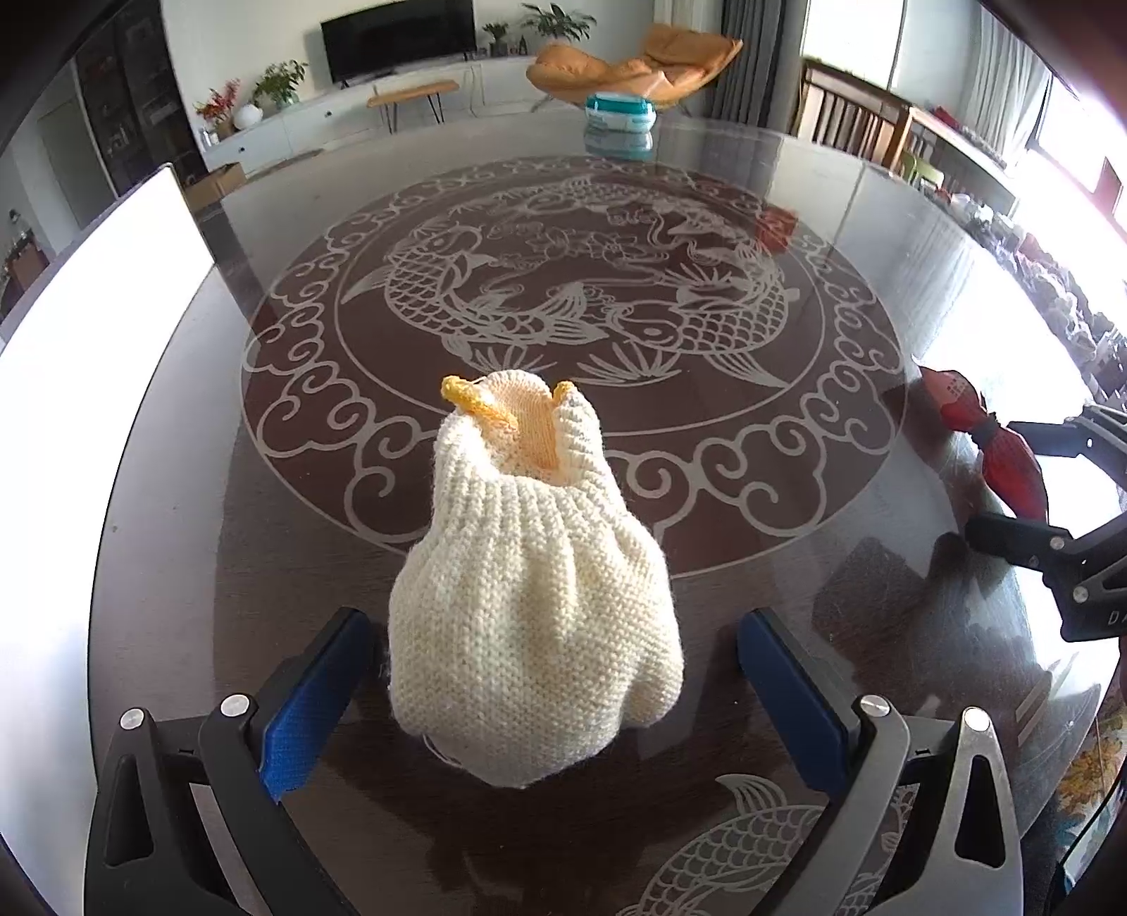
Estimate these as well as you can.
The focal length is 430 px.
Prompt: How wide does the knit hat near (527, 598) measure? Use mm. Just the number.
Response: 54

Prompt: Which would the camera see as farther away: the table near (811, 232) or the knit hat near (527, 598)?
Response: table

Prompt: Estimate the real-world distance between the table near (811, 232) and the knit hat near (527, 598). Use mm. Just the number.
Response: 306

